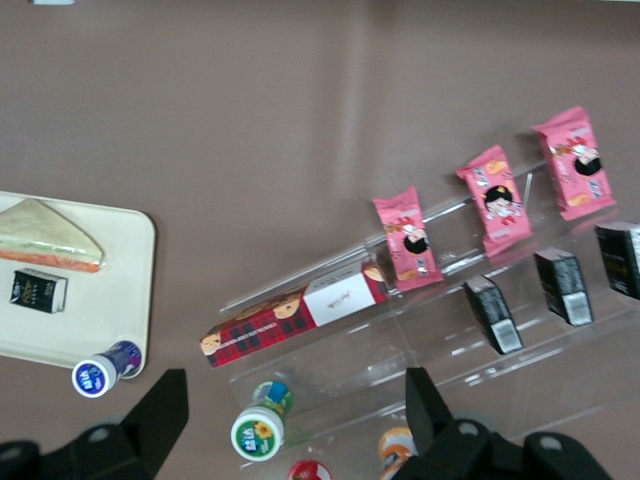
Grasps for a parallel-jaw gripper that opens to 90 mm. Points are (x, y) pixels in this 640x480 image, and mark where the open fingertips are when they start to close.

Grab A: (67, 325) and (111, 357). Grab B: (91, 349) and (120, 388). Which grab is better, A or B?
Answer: B

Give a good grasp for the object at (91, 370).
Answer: [[91, 347], [120, 390]]

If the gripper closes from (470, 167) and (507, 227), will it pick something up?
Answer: No

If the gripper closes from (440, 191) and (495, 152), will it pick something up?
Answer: No

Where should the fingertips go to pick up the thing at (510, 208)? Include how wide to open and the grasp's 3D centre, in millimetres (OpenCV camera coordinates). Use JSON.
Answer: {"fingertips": [[457, 198], [525, 206]], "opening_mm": 84, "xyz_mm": [210, -48, 482]}

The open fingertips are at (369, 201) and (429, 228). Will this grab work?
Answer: Yes

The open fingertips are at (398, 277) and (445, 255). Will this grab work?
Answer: No

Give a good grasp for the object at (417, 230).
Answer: [[378, 235], [425, 213]]

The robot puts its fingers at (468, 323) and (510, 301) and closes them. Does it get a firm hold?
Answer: Yes

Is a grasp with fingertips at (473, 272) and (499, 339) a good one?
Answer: No

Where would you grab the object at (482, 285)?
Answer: [[466, 321], [512, 304]]

